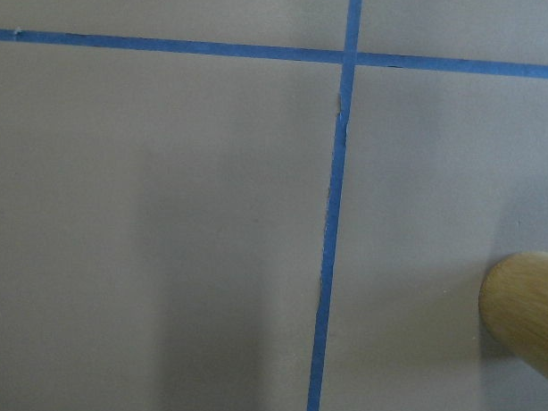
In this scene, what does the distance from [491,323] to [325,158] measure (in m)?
0.179

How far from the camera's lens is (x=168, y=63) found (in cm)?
34.3

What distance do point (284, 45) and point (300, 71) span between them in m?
0.026

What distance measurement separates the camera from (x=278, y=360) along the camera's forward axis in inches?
13.56

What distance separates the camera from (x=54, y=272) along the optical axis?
0.358m

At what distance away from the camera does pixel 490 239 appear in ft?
1.076

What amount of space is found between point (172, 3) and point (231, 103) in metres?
0.097

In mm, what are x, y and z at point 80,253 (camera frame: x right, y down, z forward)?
(-166, 41, 355)

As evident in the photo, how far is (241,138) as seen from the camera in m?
0.341

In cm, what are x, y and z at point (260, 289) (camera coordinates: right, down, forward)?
(-1.2, 7.0, 34.4)

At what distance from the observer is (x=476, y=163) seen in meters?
0.327

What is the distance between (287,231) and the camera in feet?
1.116

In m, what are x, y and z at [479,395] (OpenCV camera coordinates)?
(0.165, 0.153, 0.333)

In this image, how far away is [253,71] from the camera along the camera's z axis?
1.109 feet

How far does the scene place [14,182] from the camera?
1.173 feet

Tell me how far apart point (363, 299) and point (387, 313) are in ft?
0.072

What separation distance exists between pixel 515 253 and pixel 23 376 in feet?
1.405
